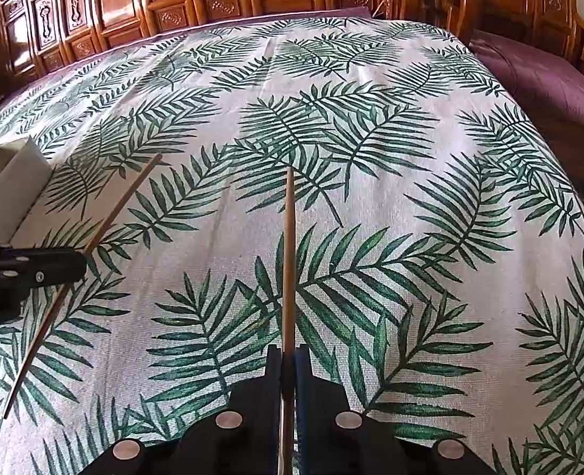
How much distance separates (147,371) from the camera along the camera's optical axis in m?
0.150

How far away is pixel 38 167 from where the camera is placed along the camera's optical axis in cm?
26.3

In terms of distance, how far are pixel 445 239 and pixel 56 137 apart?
46.5 cm

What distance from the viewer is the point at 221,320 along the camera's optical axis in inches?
6.54

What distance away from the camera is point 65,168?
0.934 feet

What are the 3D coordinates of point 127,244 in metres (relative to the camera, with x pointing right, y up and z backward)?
(-0.114, -0.002, -0.208)

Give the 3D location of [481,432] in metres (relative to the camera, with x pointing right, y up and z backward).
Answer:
(0.091, -0.089, -0.116)

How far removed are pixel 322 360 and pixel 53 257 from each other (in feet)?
0.500

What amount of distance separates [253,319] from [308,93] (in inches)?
9.65

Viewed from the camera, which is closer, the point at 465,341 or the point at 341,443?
the point at 341,443

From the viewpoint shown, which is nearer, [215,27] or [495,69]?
[495,69]

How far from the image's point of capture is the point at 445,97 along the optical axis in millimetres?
301

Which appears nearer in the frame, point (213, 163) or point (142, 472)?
point (142, 472)

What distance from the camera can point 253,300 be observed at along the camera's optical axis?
17.2 centimetres

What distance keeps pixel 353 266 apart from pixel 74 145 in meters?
0.348

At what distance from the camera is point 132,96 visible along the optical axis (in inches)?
14.74

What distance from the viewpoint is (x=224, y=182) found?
0.769ft

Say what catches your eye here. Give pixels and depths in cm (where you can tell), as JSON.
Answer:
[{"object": "purple-cushioned bench", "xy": [572, 90]}, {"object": "tray", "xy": [23, 172], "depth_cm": 24.2}]
